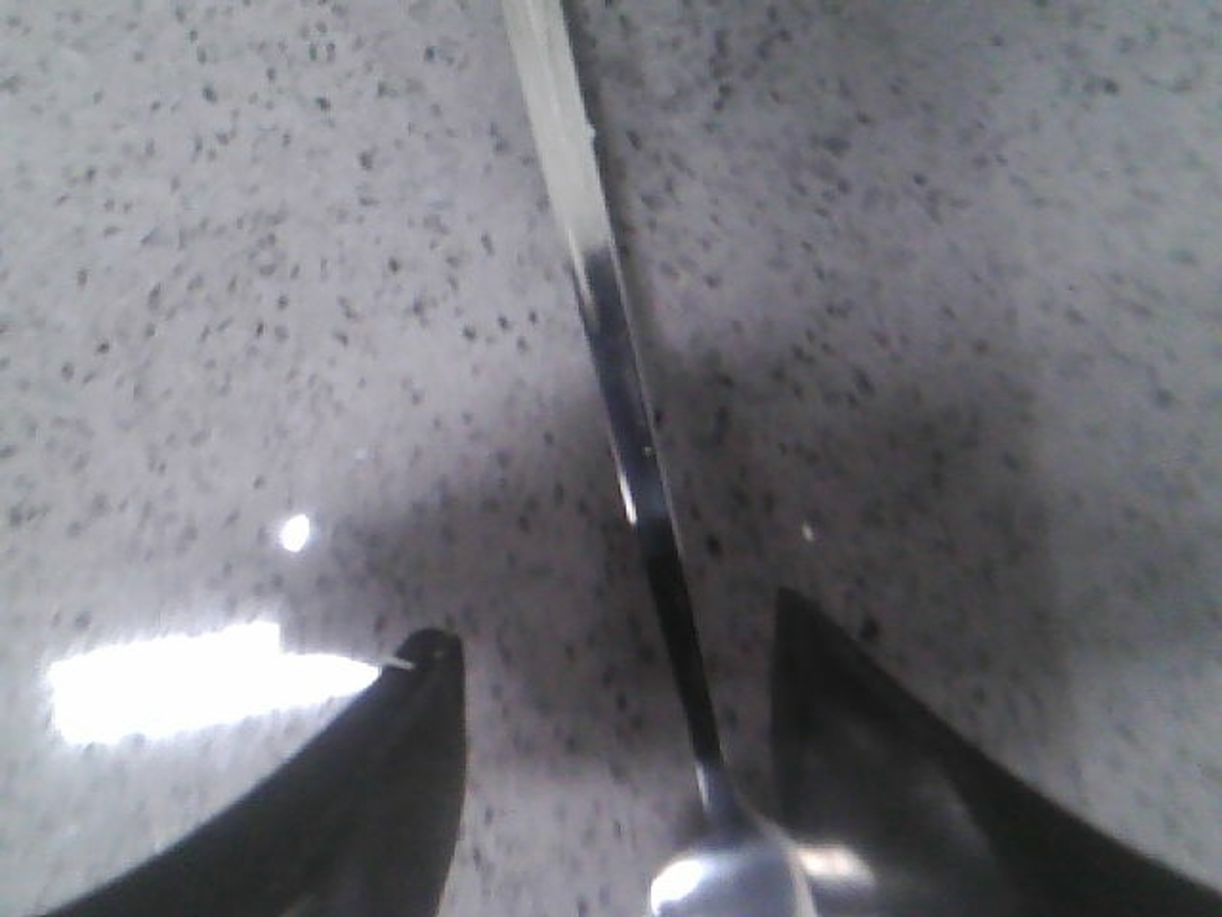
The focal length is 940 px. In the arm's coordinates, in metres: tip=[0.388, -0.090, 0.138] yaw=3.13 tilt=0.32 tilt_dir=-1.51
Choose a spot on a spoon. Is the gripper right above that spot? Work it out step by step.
Spoon: at (739, 870)
Going straight down, the gripper lands at: (632, 640)
Error right in the image ≈ 0.016 m
Error up in the image ≈ -0.036 m
Image right, in the arm's axes = (cos(yaw), sin(yaw)) = (cos(3.13), sin(3.13)) = (-1.000, 0.012)
Image up, in the arm's axes = (-sin(yaw), cos(yaw)) = (-0.012, -1.000)
Move = error right · image right + error up · image up = 0.016 · (-1.000, 0.012) + (-0.036) · (-0.012, -1.000) = (-0.016, 0.036) m
New position = tip + move = (0.388, -0.090) + (-0.016, 0.036) = (0.372, -0.054) m
Length of the move = √((-0.016)² + 0.036²) = 0.039 m
Lined up (within 0.02 m)? 0.039 ≥ 0.02, so no
